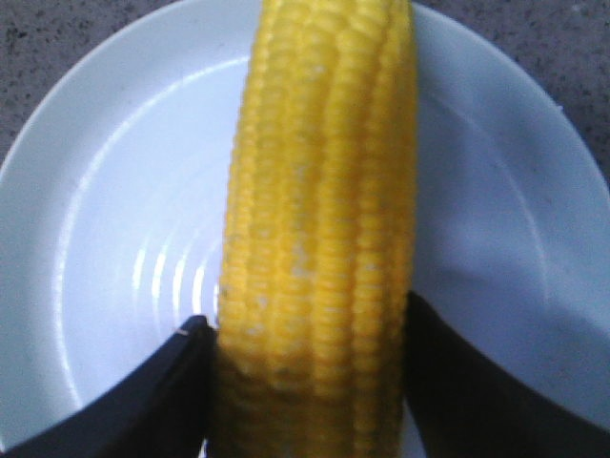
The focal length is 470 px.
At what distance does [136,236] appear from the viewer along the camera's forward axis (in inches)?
6.11

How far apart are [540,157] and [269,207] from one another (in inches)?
3.26

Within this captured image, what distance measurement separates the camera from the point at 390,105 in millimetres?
104

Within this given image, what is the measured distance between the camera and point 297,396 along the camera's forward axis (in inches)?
3.58

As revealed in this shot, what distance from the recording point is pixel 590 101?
142 millimetres

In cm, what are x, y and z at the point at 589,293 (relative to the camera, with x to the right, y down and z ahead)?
(7.7, 2.0, 12.6)

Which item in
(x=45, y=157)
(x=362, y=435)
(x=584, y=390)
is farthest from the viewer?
(x=45, y=157)

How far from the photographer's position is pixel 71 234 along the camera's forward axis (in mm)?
155

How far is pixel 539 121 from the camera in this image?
0.431ft

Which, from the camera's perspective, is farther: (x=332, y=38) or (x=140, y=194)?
(x=140, y=194)

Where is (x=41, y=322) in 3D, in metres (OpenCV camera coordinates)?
(-0.083, 0.033, 0.151)

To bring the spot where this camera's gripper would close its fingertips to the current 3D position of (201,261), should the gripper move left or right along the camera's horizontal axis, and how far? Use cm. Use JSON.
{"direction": "left", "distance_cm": 3.6}

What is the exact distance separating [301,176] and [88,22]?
0.373ft

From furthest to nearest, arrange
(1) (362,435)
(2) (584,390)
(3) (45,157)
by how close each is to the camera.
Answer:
1. (3) (45,157)
2. (2) (584,390)
3. (1) (362,435)

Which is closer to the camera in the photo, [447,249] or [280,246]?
[280,246]

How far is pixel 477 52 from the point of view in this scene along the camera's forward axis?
0.422 feet

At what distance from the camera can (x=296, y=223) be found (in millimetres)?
98

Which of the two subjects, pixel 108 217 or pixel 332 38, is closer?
pixel 332 38

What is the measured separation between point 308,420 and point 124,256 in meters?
0.092

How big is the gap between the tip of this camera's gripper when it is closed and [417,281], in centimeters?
4.3

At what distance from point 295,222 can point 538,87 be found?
81mm

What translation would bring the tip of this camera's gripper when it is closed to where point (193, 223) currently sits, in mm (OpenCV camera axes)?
(-39, -30, 37)

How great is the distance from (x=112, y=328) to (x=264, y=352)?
79 mm

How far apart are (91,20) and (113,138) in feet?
0.146

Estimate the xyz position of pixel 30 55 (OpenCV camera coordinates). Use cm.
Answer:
(-9.4, -5.6, 16.5)

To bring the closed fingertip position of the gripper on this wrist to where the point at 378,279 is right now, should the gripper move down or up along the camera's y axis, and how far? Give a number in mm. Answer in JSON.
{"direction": "up", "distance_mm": 19}

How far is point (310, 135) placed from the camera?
9.9 cm
